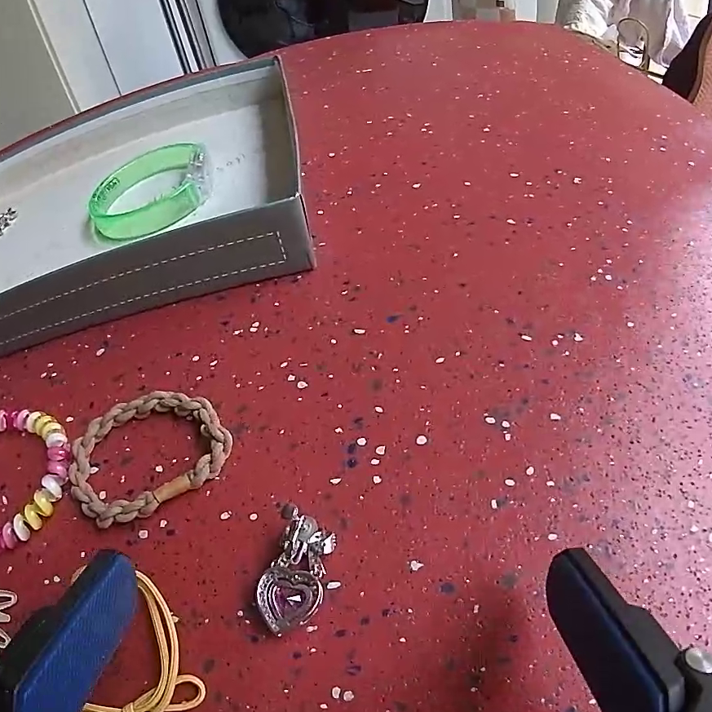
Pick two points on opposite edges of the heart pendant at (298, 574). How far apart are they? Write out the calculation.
True size ≈ 1.7 cm
Opposite edges: (269, 565), (326, 584)
Apparent size = sqrt((326 - 269)^2 + (584 - 565)^2) = 60 px
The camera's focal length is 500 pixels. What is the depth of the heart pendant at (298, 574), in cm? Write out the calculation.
Depth = focal length * true size / apparent size = 500 * 1.7 / 60 = 14.2 cm
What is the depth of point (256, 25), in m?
0.917
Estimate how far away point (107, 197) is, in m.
0.252
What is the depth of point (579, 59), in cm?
31.9
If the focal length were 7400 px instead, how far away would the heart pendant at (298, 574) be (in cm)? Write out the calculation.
Depth = focal length * true size / apparent size = 7400 * 1.7 / 60 = 209.7 cm
